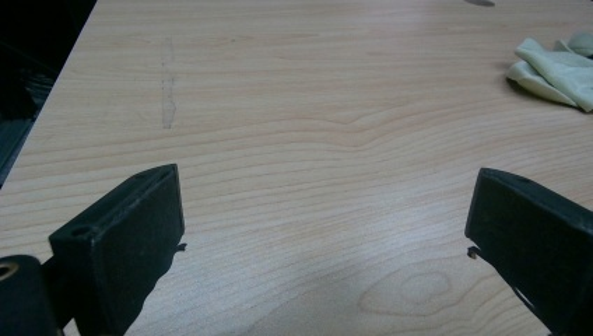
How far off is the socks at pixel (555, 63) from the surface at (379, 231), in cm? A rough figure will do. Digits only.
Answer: 26
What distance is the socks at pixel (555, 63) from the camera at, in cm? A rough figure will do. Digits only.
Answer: 27
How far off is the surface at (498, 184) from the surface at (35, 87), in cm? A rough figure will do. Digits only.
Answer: 150
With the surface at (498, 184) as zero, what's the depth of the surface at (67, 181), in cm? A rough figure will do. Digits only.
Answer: 8
